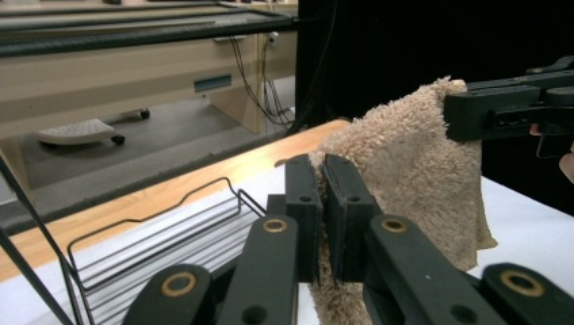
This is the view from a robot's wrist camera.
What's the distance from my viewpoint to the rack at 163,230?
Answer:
38.5 cm.
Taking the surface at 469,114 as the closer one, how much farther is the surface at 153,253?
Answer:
21.3 cm.
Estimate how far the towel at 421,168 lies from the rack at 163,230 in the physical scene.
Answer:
34.1 cm.
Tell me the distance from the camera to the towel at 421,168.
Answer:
15.3 cm.
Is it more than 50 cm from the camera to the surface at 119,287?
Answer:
No.
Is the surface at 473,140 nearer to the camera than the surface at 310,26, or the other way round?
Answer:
The surface at 473,140.
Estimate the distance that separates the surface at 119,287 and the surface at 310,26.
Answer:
131.6 cm.
